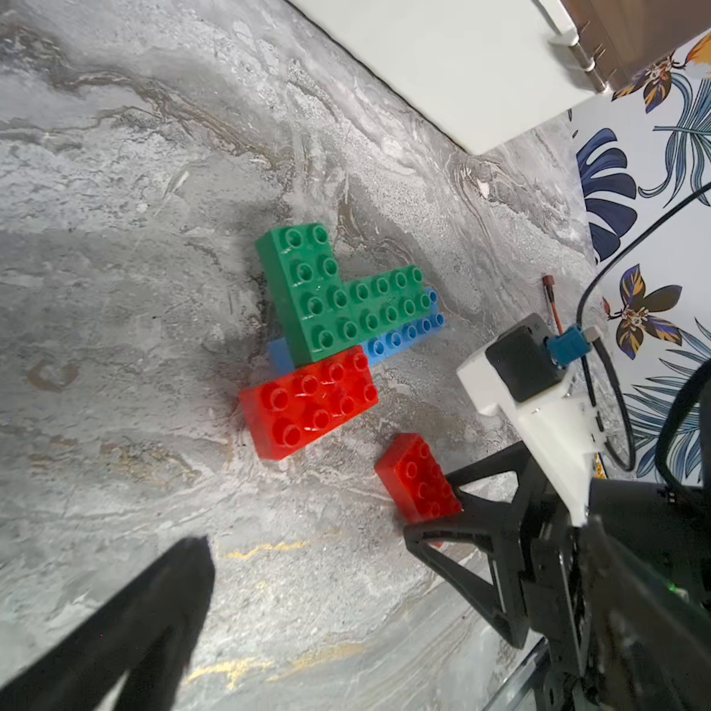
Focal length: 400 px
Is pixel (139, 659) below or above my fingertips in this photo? In the photo, pixel (139, 659) is below the fingertips.
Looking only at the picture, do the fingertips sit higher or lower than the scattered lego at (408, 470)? The fingertips are lower in the picture.
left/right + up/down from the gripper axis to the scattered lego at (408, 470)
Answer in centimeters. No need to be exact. Right: 1 centimeter / down: 9 centimeters.
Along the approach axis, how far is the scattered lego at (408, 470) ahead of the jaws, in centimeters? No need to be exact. Approx. 12 centimeters.
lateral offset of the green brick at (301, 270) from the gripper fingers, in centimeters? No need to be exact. Left: 5 centimeters.
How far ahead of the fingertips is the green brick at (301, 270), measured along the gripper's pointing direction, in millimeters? Approx. 126 millimeters.
